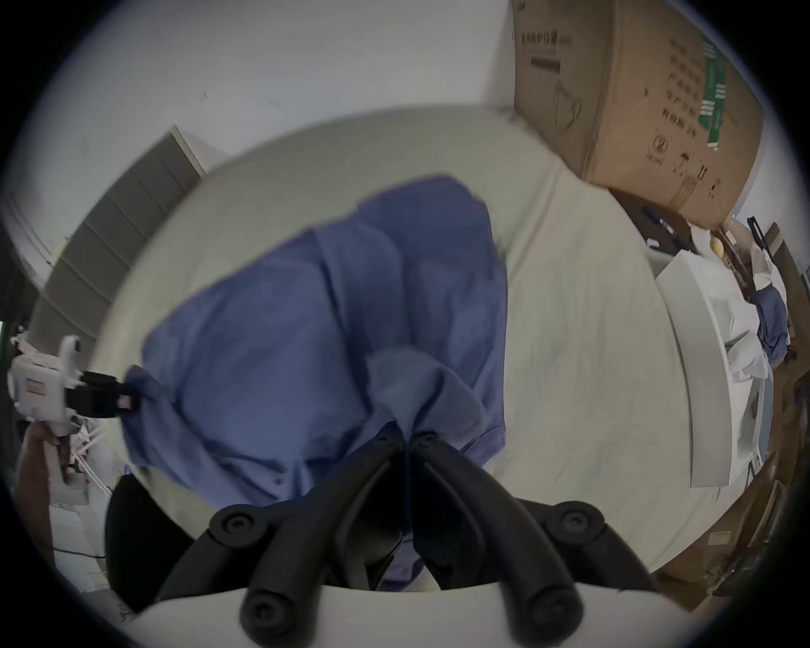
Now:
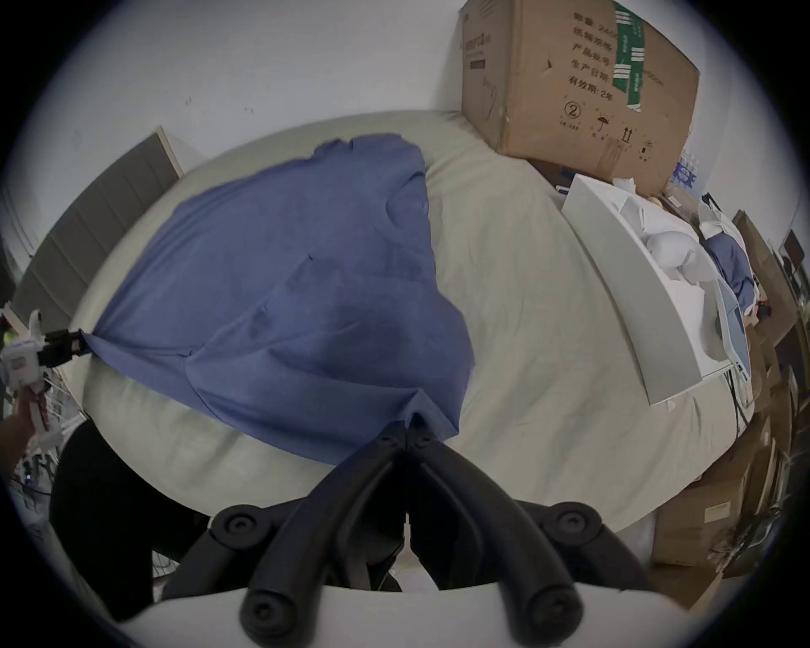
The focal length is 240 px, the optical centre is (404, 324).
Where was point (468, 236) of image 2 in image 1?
[592, 336]
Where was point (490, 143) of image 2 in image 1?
[569, 164]
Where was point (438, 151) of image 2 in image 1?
[525, 179]
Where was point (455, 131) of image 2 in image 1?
[526, 141]
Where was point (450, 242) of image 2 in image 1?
[577, 347]
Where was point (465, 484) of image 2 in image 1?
on the gripper
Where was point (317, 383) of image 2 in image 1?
hidden
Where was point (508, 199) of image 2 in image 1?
[615, 269]
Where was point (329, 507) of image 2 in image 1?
on the gripper
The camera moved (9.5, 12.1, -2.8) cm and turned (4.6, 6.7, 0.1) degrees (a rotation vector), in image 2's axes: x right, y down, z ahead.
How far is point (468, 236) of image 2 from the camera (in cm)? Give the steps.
Same point in image 1: (592, 336)
Lens distortion: too large to triangulate
Estimated depth ≈ 23.8 cm
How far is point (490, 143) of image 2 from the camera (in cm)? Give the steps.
Same point in image 1: (569, 164)
Lens distortion: too large to triangulate
Estimated depth ≈ 42.8 cm
